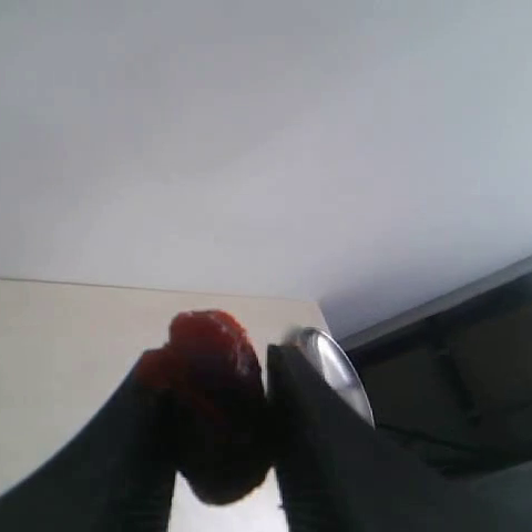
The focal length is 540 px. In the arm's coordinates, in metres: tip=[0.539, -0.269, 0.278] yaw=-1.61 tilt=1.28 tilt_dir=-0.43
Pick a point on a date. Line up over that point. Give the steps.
Date: pixel (217, 421)
Going straight down, the gripper lands: left of the image
Gap right in the image ≈ -0.008 m (measured in the arm's xy plane; from this camera angle, the point appears right of the landing spot)
Gap up in the image ≈ -0.012 m
Image right, in the arm's axes = (cos(yaw), sin(yaw)) = (cos(-1.61), sin(-1.61)) = (-0.039, -0.999)
Image up, in the arm's axes = (-sin(yaw), cos(yaw)) = (0.999, -0.039)
Move = gap right × image right + gap up × image up = -0.008 × (-0.039, -0.999) + (-0.012) × (0.999, -0.039) = (-0.012, 0.008) m
Target = tip + move = (0.539, -0.269) + (-0.012, 0.008) = (0.527, -0.261) m
Length of the move = √((-0.012)² + 0.008²) = 0.014 m
Lined up to begin with (within 0.02 m)? 0.014 < 0.02, so yes
